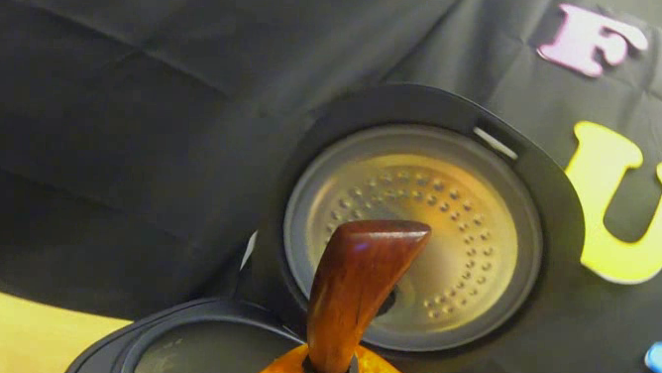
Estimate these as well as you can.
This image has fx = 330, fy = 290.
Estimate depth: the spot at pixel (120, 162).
62.4 cm
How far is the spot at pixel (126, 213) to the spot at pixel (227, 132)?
35.2 cm
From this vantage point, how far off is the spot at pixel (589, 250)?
42.9 cm
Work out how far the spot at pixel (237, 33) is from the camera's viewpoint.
63.7 cm
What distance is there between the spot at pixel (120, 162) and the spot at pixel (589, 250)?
101.2 cm
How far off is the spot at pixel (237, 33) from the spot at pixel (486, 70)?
60.6 cm
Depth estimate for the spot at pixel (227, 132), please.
74.6 cm
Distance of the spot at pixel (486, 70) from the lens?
67.8 cm
